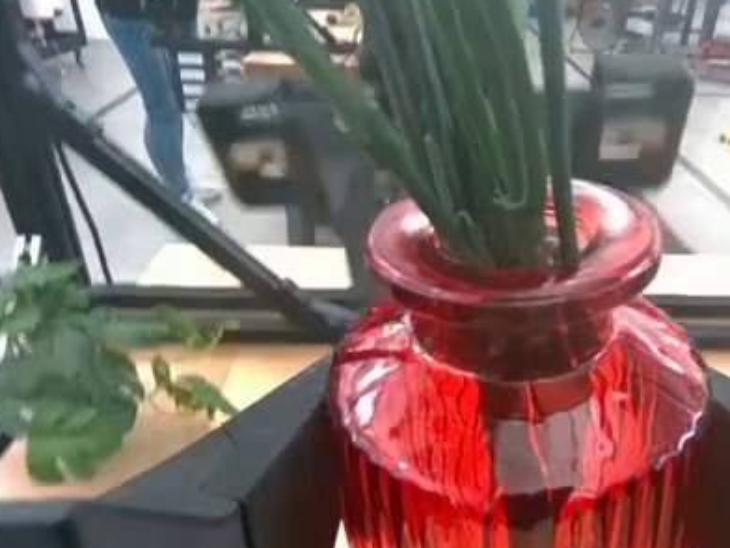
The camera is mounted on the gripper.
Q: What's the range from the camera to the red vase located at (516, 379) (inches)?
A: 2.8 in
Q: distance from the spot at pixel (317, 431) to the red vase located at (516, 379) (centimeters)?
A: 2.6 cm
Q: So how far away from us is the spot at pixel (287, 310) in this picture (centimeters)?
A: 56.5 cm
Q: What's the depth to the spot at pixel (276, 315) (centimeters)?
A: 58.4 cm
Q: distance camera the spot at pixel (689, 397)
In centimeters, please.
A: 7.3 cm
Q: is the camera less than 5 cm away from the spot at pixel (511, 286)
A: no
